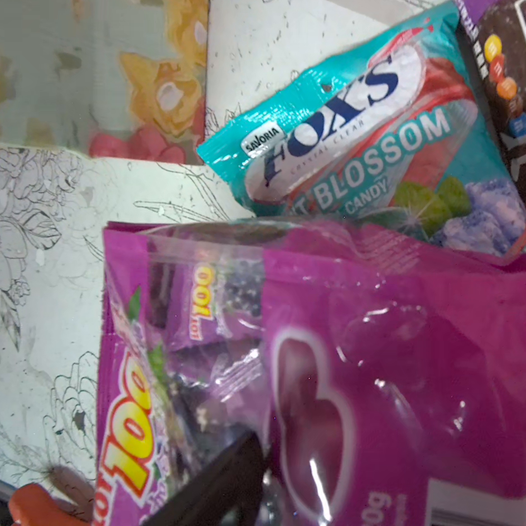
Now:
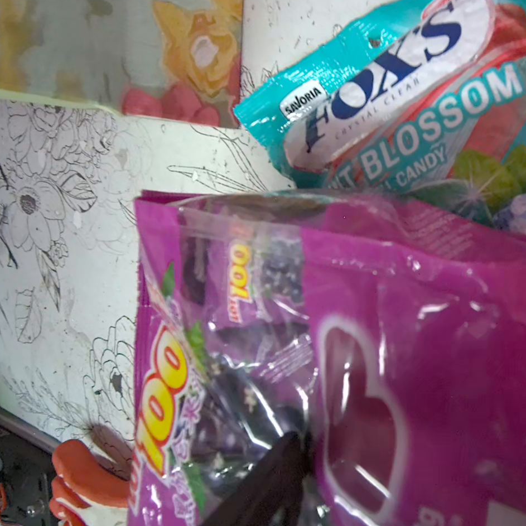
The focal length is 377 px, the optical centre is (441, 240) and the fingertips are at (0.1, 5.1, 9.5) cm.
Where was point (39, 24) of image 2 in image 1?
[12, 80]
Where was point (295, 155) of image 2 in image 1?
[255, 189]
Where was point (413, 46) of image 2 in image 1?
[358, 92]
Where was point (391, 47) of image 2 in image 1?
[340, 92]
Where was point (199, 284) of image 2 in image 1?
[163, 307]
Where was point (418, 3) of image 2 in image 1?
[364, 53]
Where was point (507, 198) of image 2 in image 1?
[440, 222]
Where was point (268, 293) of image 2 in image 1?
[228, 310]
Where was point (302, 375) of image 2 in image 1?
[257, 382]
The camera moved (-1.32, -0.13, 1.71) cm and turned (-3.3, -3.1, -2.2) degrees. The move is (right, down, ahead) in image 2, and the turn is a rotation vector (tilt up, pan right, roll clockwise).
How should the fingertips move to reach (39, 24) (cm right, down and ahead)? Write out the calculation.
Same point in image 1: (12, 80)
Lens distortion: small
Corrected for the turn = (12, 80) rotated by (3.3, 3.1, 2.2) degrees = (52, 48)
Shift in y = 48 - 24 = 24 px
Pixels from centre = 48 - 240 = -192 px
Depth = (focal length · move down - pixels from centre · move ahead) / shift = (377 · (-0.13) - (-192) · 1.71) / 24 = (-49.01 - (-328.32)) / 24 = 279.31 / 24 = 11.6 cm
Right of the camera ≈ -12.4 cm
Down from the camera ≈ -6.2 cm
From the fingertips = (right, down, depth) - fingertips = (-12.4, -6.2, 11.6) - (0.1, 5.1, 9.5) = (-12.5, -11.3, 2.1) cm
Would the fingertips close on that exact spot? no
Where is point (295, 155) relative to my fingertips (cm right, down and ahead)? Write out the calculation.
Same point in image 1: (255, 189)
Lens distortion: small
Corrected for the turn = (255, 189) rotated by (3.3, 3.1, 2.2) degrees = (280, 162)
Shift in x = 280 - 295 = -15 px
Pixels from centre = 280 - 441 = -161 px
Depth = (focal length · move right - pixels from centre · move ahead) / shift = (377 · (-1.32) - (-161) · 1.71) / (-15) = (-497.64 - (-275.31)) / (-15) = -222.33 / (-15) = 14.8 cm
Right of the camera ≈ -5.7 cm
Down from the camera ≈ -3.1 cm
From the fingertips = (right, down, depth) - fingertips = (-5.7, -3.1, 14.8) - (0.1, 5.1, 9.5) = (-5.8, -8.2, 5.3) cm
Would the fingertips close on that exact spot? no
